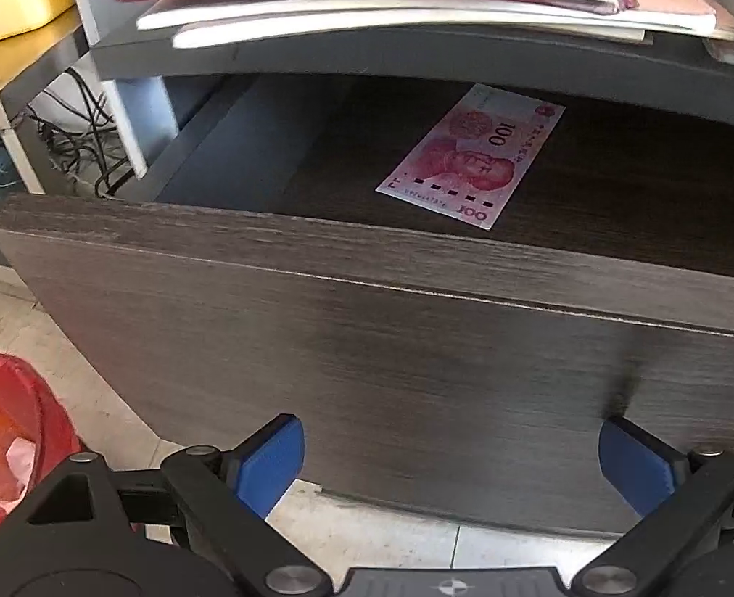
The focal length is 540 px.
Question: How much more distant than the spot at (619,432) is the spot at (320,513)?
Answer: 0.540 m

Question: How much more distant than the spot at (630,65) is the spot at (473,532)?
Answer: 0.468 m

Question: How much more distant than the spot at (575,220) is the spot at (57,14)?
Answer: 0.281 m

Question: Please tell me the depth of the spot at (115,503) as seen from the camera.
Answer: 0.078 m

Question: Compute the norm of the vector from the spot at (630,65) to the spot at (619,432).
Answer: 0.115 m

